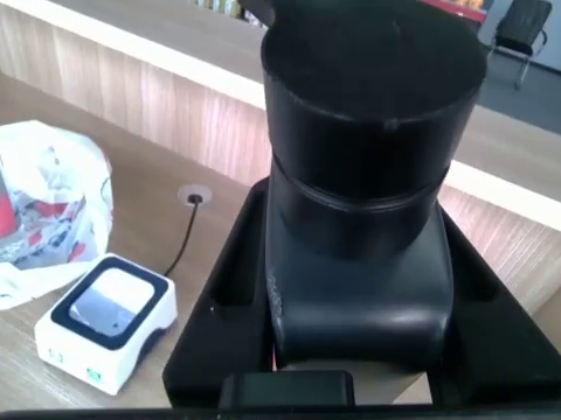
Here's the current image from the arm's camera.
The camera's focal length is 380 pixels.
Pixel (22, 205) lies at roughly 0.559 m from the camera.
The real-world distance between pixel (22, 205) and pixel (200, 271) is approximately 0.271 m.
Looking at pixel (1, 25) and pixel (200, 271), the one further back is pixel (1, 25).
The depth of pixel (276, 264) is 0.077 m.
